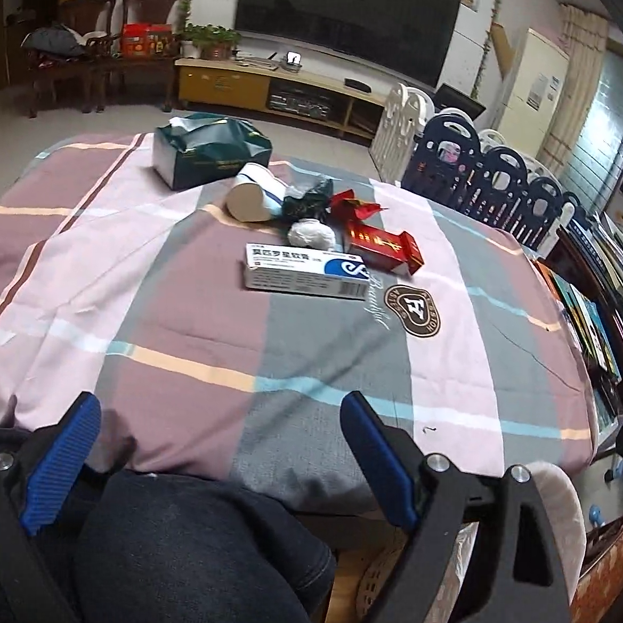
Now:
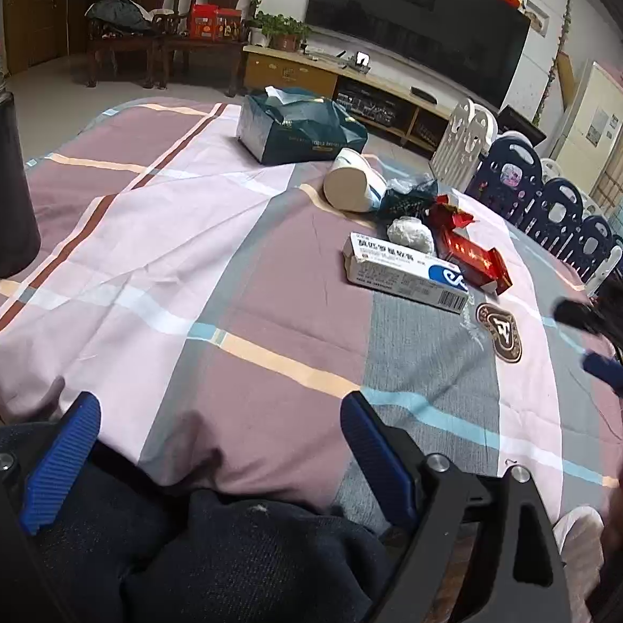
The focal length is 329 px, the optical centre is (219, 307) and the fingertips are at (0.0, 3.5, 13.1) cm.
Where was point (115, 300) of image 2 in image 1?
[48, 331]
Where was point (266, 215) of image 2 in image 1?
[170, 240]
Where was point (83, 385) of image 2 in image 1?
[31, 399]
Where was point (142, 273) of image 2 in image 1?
[66, 307]
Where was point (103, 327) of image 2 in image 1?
[40, 354]
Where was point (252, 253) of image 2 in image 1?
[160, 276]
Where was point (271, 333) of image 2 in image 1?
[174, 342]
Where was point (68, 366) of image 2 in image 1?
[18, 387]
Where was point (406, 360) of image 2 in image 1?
[303, 349]
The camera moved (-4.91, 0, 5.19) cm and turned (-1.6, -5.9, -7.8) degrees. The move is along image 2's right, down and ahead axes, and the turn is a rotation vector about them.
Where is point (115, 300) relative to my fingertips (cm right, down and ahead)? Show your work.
In image 1: (48, 331)
Lens distortion: too large to triangulate
Depth ≈ 20.3 cm
Right of the camera ≈ -6.6 cm
Down from the camera ≈ -0.4 cm
From the fingertips = (right, down, depth) − fingertips = (-6.6, -0.4, 20.3) − (0.0, 3.5, 13.1) = (-6.6, -3.9, 7.2) cm
Between the fingers? no
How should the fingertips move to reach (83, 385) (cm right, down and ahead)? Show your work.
In image 1: (31, 399)
Lens distortion: too large to triangulate
Depth ≈ 17.7 cm
Right of the camera ≈ -7.9 cm
Down from the camera ≈ 4.6 cm
From the fingertips = (right, down, depth) − fingertips = (-7.9, 4.6, 17.7) − (0.0, 3.5, 13.1) = (-7.9, 1.1, 4.6) cm
Between the fingers? no
